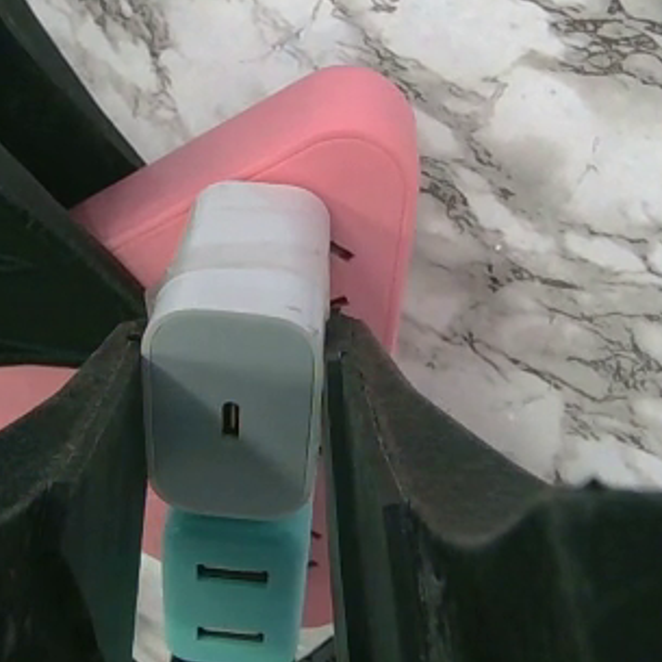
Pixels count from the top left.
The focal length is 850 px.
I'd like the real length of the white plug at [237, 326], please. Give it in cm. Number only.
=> 5.7
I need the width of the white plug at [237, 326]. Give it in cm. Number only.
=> 2.6
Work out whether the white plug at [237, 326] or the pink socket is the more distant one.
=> pink socket
